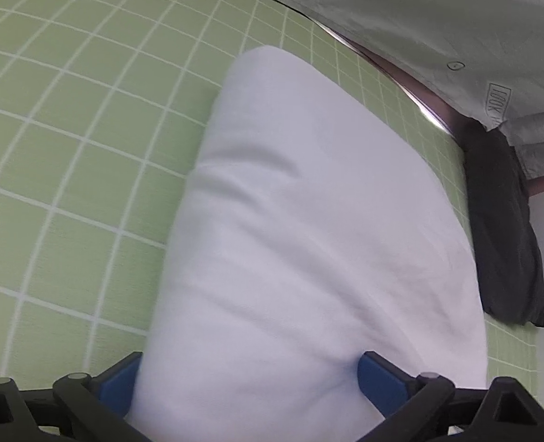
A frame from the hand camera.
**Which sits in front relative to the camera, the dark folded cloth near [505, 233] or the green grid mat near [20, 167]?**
Of the dark folded cloth near [505, 233] and the green grid mat near [20, 167], the camera is closer to the green grid mat.

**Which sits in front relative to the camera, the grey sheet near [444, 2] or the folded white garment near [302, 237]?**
Of the grey sheet near [444, 2] and the folded white garment near [302, 237], the camera is closer to the folded white garment.

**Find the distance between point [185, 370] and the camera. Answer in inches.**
Point [185, 370] has a depth from the camera of 4.1 inches.

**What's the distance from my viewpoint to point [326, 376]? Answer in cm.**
Measured from the camera, point [326, 376] is 12.7 centimetres away.

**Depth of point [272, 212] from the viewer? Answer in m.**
Seen from the camera, point [272, 212] lies at a depth of 0.141 metres.

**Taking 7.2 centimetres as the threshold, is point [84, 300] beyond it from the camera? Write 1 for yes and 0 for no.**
1

